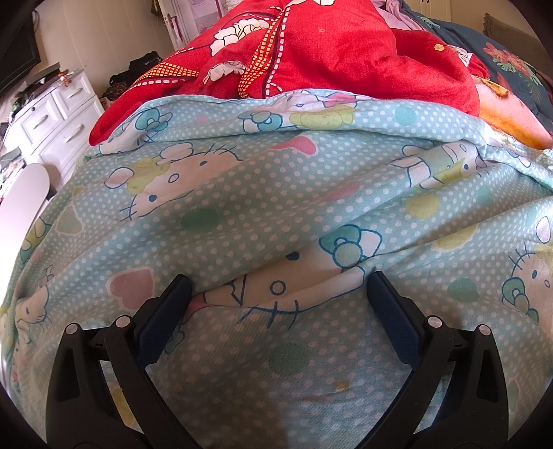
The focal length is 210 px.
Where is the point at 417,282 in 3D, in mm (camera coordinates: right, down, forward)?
(71, 32, 86)

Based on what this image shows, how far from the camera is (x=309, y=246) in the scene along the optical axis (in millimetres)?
99

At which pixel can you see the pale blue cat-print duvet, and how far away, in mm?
(242,193), 113 mm

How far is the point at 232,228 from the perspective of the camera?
10.7 centimetres

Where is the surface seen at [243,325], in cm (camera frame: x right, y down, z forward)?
(-1.4, 4.5, 8.3)

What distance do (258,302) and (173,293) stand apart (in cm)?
3.8

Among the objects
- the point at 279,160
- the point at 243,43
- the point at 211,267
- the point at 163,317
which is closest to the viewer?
the point at 163,317

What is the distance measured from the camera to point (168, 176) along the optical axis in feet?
0.453

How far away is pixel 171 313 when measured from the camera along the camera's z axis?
0.079 m

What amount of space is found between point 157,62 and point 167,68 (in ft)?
5.878

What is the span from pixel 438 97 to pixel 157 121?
0.290m

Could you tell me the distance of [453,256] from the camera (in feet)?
0.280

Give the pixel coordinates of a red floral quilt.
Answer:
(328, 52)

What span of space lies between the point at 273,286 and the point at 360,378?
58mm

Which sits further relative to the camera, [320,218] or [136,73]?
[136,73]

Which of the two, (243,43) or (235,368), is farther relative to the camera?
(243,43)

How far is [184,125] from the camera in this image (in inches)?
7.16

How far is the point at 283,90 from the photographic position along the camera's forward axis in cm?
19.6

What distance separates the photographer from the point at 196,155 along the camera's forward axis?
6.00 inches
